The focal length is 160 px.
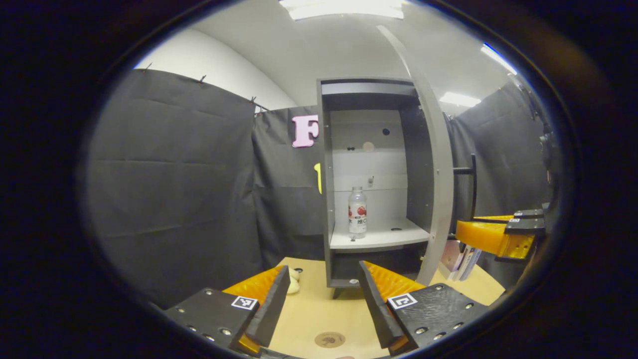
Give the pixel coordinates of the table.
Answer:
(309, 314)

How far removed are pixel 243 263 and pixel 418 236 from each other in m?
1.128

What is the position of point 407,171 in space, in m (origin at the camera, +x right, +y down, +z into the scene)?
(0.426, -0.060, 0.680)

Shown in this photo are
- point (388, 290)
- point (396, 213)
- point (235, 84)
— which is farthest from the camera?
point (235, 84)

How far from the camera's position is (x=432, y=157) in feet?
1.359

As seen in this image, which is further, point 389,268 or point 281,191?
point 281,191

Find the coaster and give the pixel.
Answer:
(329, 339)

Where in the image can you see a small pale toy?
(293, 286)

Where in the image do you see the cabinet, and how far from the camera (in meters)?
(374, 164), 0.726 meters

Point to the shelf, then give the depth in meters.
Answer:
(394, 238), 0.484 meters

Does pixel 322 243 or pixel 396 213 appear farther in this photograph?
pixel 322 243

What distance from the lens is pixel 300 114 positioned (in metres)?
1.237

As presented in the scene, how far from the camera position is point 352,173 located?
0.744 metres

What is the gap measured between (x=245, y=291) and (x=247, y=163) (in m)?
1.195

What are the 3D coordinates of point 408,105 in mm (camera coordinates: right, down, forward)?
(389, -379, 541)

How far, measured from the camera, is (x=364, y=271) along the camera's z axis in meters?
0.118

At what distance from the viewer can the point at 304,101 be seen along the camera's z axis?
2.846 meters

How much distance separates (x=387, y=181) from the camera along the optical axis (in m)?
0.720

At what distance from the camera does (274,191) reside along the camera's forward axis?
1.133m

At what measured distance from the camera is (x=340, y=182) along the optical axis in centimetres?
75.5

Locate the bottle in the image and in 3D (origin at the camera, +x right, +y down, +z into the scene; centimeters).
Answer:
(357,212), at (12.9, 11.7, 52.0)

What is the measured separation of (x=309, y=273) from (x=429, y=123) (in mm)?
971

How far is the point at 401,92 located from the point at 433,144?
248 mm
